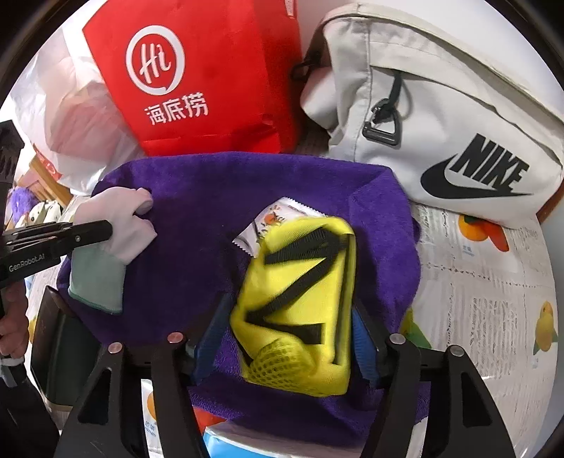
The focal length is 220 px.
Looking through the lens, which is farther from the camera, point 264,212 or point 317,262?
point 264,212

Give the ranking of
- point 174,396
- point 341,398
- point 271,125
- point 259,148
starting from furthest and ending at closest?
point 259,148 → point 271,125 → point 341,398 → point 174,396

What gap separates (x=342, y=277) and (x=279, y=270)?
0.126 ft

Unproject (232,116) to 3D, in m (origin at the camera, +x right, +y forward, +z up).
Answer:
(-0.052, 0.179, 0.117)

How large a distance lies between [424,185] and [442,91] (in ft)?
0.288

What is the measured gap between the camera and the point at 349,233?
0.410ft

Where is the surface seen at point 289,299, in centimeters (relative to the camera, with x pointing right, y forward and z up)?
(0.1, 11.5, -3.2)

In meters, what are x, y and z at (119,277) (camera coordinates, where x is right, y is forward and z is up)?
(-0.167, 0.167, -0.038)

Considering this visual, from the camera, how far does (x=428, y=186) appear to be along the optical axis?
161 mm

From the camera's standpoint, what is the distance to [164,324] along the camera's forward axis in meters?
0.154

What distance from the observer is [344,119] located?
0.562ft

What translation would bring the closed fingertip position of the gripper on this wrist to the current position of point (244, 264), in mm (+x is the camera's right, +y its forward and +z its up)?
(-35, 45, 16)

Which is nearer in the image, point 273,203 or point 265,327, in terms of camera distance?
point 265,327

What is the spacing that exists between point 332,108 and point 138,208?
209 mm

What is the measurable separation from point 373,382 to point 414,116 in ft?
0.573

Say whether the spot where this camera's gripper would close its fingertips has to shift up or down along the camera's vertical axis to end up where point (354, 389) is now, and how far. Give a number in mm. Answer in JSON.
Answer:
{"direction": "down", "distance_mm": 52}

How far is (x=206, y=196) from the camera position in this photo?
219 millimetres

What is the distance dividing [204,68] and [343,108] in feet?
0.428

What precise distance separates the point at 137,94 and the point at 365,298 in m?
0.303

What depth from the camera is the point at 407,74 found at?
0.108 m

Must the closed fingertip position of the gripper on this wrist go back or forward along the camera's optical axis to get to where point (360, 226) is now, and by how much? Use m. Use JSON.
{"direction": "forward", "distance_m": 0.032}

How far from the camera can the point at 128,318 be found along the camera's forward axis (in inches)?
6.13

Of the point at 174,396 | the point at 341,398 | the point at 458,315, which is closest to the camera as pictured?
the point at 174,396

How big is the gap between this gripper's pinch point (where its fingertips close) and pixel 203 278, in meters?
0.084

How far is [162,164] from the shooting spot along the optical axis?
223mm

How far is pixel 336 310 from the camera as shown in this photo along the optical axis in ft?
0.332
